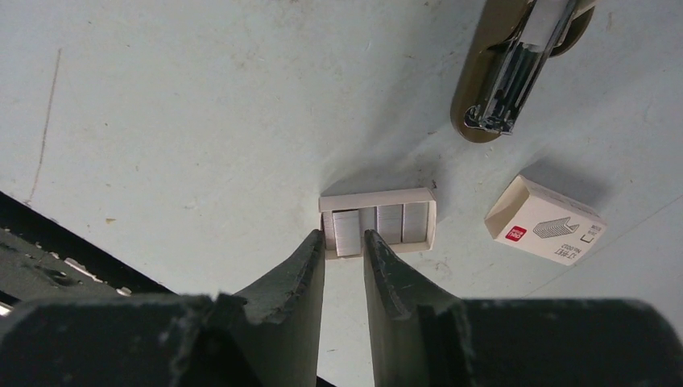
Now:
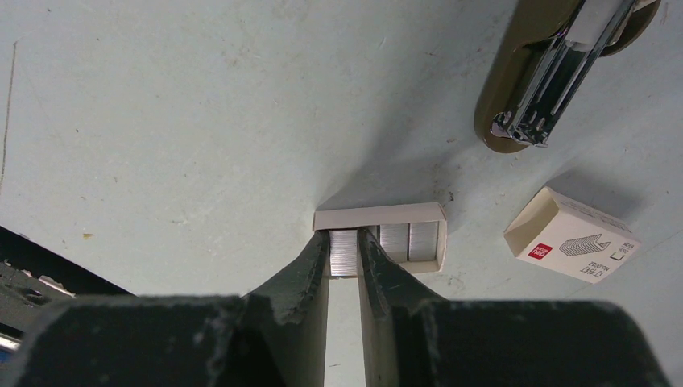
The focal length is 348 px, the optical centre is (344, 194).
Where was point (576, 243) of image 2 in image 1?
[548, 225]
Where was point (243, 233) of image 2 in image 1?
[248, 218]
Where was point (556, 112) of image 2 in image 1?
[518, 105]
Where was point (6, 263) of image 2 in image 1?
[37, 245]
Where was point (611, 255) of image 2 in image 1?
[581, 237]
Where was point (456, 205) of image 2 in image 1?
[439, 192]
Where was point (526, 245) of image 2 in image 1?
[503, 227]
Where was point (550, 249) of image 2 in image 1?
[525, 231]
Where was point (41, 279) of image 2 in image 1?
[66, 261]
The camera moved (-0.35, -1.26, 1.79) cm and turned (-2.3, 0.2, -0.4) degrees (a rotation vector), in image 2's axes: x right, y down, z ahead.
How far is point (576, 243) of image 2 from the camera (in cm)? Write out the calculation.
In image 1: (548, 225)
Lens distortion: small
Corrected for the turn = (548, 225) rotated by (2.3, -0.2, 0.4) degrees = (546, 212)
Disparity in y = 212 − 243 = -31 px
Pixels from centre = 212 − 194 = 18 px
Depth = (focal length × move down − pixels from centre × move ahead) ÷ disparity = (348 × (-1.26) − 18 × 1.79) ÷ (-31) = (-438.48 − 32.22) ÷ (-31) = -470.7 ÷ (-31) = 15.2 cm
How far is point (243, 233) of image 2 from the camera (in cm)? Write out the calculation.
In image 1: (248, 218)
Lens distortion: small
Corrected for the turn = (248, 218) rotated by (2.3, -0.2, 0.4) degrees = (247, 203)
Disparity in y = 203 − 233 = -30 px
Pixels from centre = 203 − 194 = 9 px
Depth = (focal length × move down − pixels from centre × move ahead) ÷ disparity = (348 × (-1.26) − 9 × 1.79) ÷ (-30) = (-438.48 − 16.11) ÷ (-30) = -454.59 ÷ (-30) = 15.2 cm
